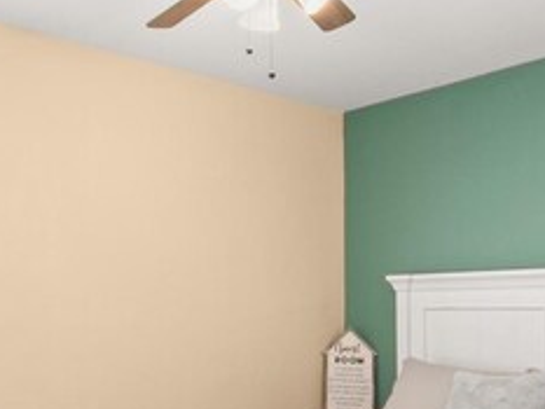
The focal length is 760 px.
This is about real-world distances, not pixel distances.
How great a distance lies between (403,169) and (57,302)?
2.23m

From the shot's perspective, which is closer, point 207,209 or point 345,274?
point 207,209

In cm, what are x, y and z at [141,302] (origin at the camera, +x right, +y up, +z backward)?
(-66, -49, -370)

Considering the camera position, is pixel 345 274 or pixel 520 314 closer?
pixel 520 314

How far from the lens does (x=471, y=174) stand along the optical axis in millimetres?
4318

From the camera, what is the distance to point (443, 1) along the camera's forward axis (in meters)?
3.34

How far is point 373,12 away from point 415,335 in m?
1.84

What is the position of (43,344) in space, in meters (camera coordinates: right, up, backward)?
(-1.04, -0.63, -3.28)

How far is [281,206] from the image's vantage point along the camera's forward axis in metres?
4.50

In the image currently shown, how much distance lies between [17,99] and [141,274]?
1028mm

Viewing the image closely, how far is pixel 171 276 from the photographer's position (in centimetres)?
386

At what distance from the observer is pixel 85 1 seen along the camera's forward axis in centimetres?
313

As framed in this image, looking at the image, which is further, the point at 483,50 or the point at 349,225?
the point at 349,225

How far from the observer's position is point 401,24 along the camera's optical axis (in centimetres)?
356

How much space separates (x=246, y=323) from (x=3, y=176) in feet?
5.34

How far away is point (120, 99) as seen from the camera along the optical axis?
3.74 m

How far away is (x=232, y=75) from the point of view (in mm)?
4195

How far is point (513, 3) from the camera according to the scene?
134 inches

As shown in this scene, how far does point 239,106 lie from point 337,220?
1011mm

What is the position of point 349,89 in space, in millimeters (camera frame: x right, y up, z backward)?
(406, 624, -4494)

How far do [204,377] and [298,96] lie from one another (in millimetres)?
1735
